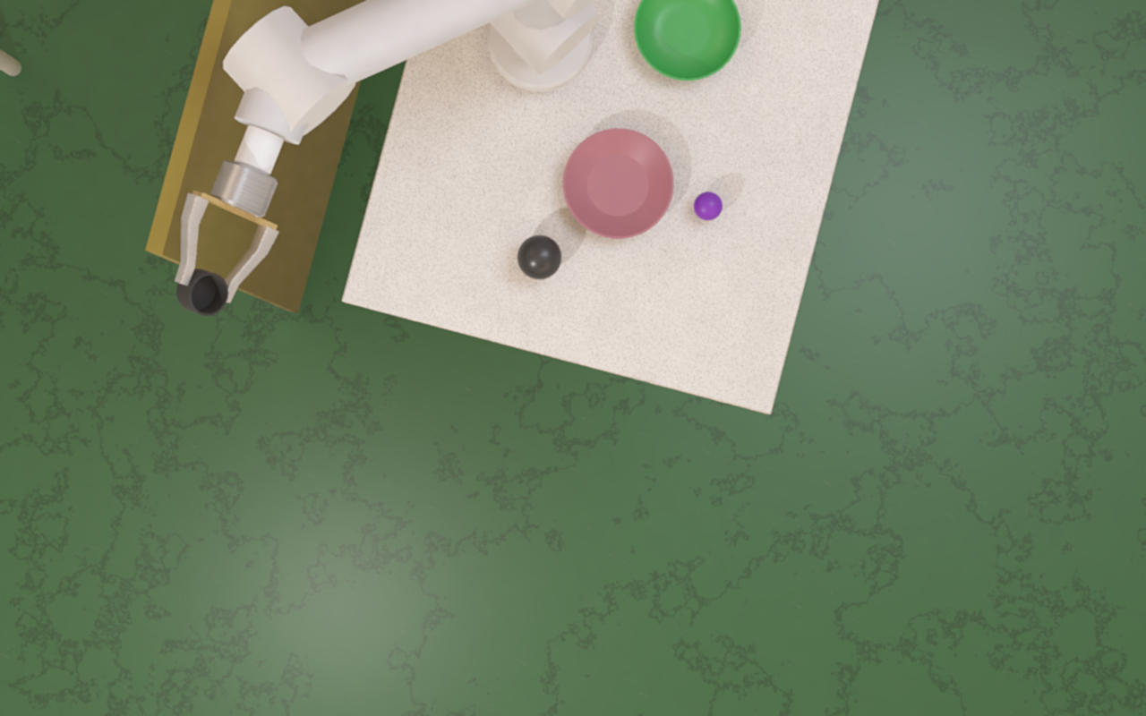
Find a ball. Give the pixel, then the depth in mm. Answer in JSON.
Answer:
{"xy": [539, 257], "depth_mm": 2522}

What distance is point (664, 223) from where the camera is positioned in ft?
8.467

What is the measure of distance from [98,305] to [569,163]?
1.230 meters

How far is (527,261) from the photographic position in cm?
252.7

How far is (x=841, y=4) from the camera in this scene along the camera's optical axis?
2.591m

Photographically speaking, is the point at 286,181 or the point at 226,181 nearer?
the point at 226,181

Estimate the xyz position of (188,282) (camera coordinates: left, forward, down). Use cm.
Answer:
(42.8, 225.5, -8.4)

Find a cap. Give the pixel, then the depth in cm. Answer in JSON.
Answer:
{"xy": [203, 293], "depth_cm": 229.0}

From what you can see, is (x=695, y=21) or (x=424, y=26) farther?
(x=695, y=21)

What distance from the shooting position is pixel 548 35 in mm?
2360

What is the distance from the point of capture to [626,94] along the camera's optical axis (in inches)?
101.85

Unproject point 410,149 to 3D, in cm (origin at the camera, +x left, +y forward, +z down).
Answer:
(20.7, 258.5, -26.6)

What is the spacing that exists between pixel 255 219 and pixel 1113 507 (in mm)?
1783

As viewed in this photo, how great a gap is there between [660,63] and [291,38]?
53.4cm

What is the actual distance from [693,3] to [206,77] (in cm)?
64.2

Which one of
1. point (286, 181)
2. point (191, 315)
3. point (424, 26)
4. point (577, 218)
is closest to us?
point (424, 26)

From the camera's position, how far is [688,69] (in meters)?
2.577

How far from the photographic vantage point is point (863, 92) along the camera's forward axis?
3485 millimetres

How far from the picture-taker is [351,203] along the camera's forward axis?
136.95 inches
